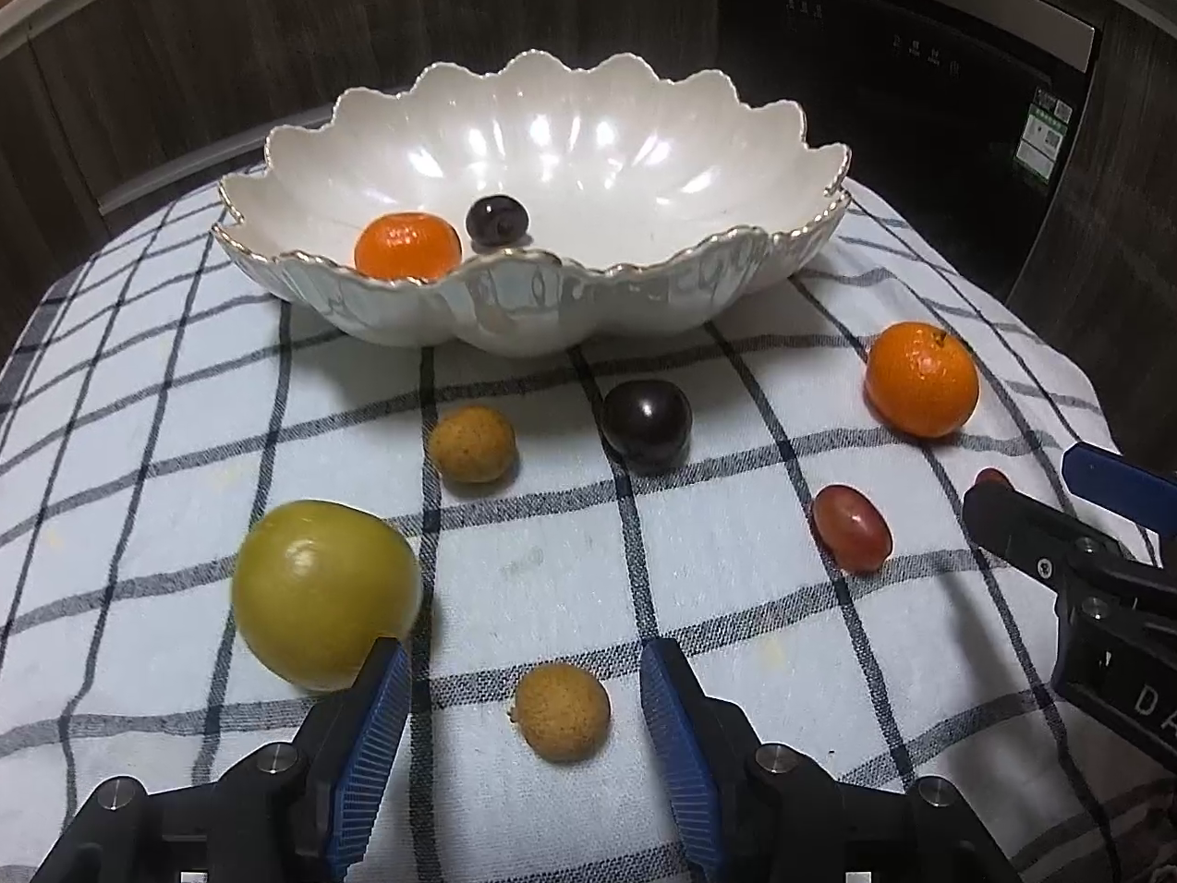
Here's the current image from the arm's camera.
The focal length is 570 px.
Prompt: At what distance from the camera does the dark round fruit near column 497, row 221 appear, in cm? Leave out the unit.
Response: 23.0

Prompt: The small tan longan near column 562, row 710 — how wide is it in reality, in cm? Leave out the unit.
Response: 2.2

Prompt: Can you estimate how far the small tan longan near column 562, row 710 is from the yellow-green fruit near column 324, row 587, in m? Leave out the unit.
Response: 0.058

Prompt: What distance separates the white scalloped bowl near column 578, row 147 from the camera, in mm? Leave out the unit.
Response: 296

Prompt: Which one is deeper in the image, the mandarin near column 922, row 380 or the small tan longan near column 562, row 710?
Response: mandarin

